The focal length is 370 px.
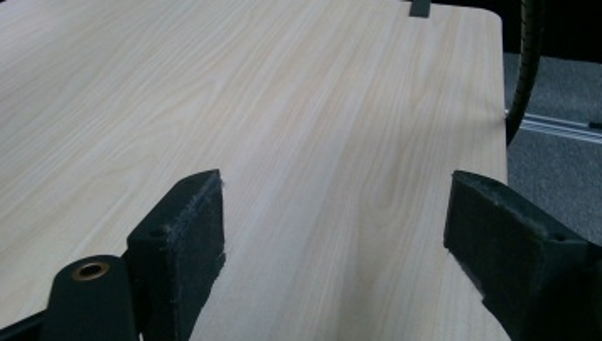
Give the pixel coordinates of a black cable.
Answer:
(528, 46)

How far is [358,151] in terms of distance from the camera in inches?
10.06

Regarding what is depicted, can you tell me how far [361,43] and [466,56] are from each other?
98mm

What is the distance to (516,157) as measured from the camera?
3.896 feet

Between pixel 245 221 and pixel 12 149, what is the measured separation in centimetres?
19.3

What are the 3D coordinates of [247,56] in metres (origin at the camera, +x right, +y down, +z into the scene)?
(-0.052, -0.109, 0.352)

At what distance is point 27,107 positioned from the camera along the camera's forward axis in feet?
1.01

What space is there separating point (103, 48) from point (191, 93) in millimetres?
138

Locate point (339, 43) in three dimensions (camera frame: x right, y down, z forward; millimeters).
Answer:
(38, -126, 362)

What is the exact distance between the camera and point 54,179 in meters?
0.25

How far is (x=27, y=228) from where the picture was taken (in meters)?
0.22

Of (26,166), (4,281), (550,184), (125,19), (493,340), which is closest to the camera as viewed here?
(493,340)

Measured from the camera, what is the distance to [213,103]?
11.84 inches

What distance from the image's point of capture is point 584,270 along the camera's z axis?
6.6 cm

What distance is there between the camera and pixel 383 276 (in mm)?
190

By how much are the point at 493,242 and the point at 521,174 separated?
1240 millimetres

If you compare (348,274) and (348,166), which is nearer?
(348,274)

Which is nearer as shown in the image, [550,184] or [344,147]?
[344,147]
